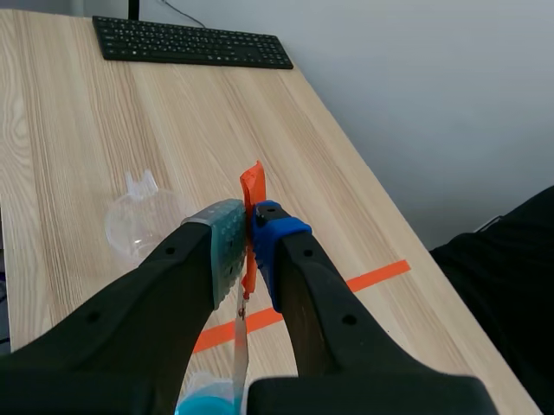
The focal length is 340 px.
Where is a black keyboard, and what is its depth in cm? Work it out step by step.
Position in the image: (191, 41)
Opposite edges: (98, 37), (286, 54)
Size in pixels = √((286 − 98)² + (54 − 37)²) = 189 px
Actual size ≈ 40.5 cm
Depth = focal length × actual size ÷ size in pixels = 340 × 40.5 ÷ 189 = 72.9 cm
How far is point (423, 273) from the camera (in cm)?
57.1
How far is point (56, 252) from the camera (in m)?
0.384
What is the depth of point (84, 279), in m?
0.378
